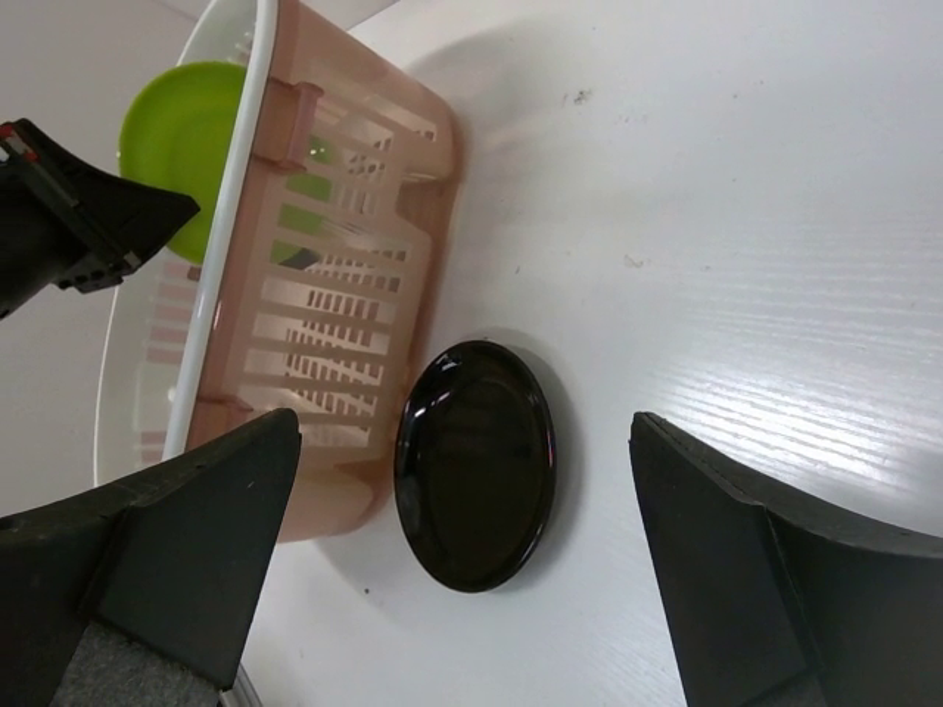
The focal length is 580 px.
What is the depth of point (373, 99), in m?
0.366
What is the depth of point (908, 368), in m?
0.202
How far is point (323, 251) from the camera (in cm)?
35.5
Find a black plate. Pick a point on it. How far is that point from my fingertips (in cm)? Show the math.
Where the fingertips would meet: at (461, 423), depth: about 14.9 cm
Black plate: at (475, 464), depth: about 35.8 cm
Forward = object depth - fingertip depth = 35.8 - 14.9 = 20.9 cm
Right of the fingertips: about 0.0 cm
Down from the fingertips: about 5.2 cm
Distance = sqrt(forward^2 + right^2 + down^2) = sqrt(20.9^2 + 0.0^2 + 5.2^2) = 21.5 cm
